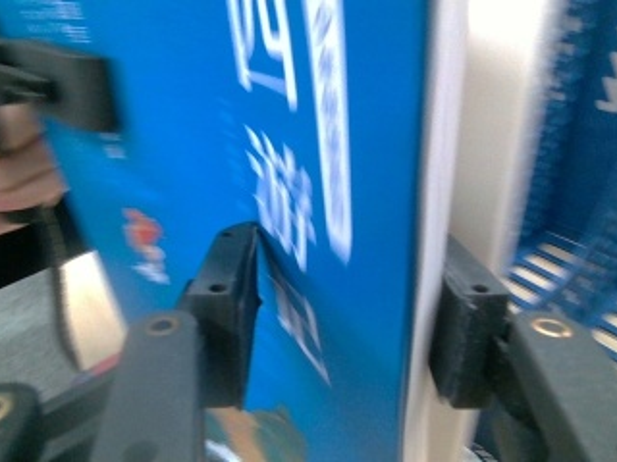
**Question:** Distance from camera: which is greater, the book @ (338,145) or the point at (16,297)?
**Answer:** point at (16,297)

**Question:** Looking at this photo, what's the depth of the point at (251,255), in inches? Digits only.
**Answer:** 3.5

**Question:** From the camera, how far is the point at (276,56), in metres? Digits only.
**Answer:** 0.083

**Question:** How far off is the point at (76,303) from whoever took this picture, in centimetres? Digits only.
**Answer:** 45.4

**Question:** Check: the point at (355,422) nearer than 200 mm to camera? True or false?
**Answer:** True.

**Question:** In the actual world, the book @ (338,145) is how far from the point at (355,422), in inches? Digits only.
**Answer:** 2.7

